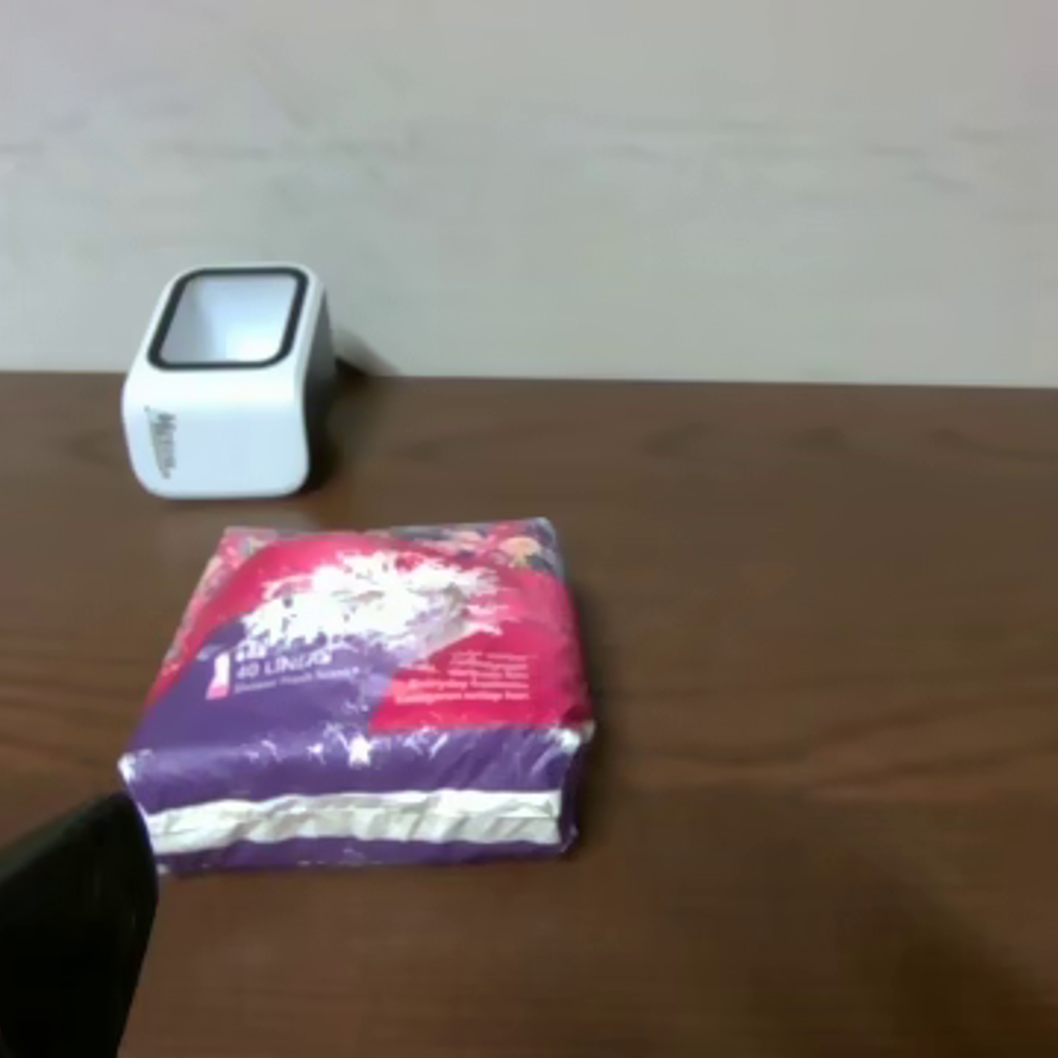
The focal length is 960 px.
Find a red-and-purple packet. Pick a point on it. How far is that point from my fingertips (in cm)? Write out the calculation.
Where the fingertips would meet: at (615, 875), depth ≈ 9.5 cm
Red-and-purple packet: at (368, 692), depth ≈ 26.9 cm
Forward = object depth - fingertip depth = 26.9 - 9.5 = 17.4 cm
Right of the fingertips ≈ -7.0 cm
Down from the fingertips ≈ 1.2 cm
Straight-line distance = sqrt(forward^2 + right^2 + down^2) = sqrt(17.4^2 + (-7.0)^2 + 1.2^2) = 18.8 cm
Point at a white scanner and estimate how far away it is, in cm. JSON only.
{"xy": [227, 374], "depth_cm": 45.9}
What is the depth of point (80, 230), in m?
0.582
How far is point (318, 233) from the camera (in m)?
0.575
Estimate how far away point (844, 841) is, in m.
0.296
